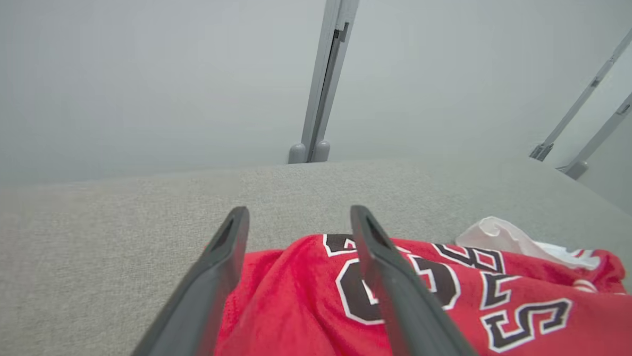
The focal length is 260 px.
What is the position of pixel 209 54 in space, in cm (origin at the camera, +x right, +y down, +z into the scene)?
(-14.6, -16.8, 34.5)

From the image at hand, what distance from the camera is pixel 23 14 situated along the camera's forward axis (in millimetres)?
235

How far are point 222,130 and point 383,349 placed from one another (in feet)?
1.273

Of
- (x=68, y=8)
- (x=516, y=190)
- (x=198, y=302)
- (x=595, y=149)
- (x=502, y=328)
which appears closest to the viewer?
(x=198, y=302)

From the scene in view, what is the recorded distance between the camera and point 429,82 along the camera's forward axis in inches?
21.44

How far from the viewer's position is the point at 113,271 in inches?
6.69

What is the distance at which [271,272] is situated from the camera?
16.6 centimetres

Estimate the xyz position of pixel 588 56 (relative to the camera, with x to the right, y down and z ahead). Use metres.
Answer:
(0.730, -0.326, 0.677)

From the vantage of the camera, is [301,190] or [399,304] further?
[301,190]

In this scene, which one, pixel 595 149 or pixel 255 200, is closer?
pixel 255 200

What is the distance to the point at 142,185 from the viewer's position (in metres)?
0.243

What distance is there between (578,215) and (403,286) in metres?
0.415

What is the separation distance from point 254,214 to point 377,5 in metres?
0.372

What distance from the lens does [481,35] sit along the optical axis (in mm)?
514

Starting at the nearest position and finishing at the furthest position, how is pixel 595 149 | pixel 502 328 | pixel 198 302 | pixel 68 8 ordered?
pixel 198 302, pixel 502 328, pixel 68 8, pixel 595 149

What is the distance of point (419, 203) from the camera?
28.8cm

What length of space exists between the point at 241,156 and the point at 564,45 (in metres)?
0.801

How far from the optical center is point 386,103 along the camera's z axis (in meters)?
0.542

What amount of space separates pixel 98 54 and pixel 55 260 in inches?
9.95

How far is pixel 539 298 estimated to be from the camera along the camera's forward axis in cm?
16.5

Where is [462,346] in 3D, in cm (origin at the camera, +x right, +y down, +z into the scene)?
(3.1, 3.6, 5.5)

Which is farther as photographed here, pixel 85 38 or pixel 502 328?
pixel 85 38

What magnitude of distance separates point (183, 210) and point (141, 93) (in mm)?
222
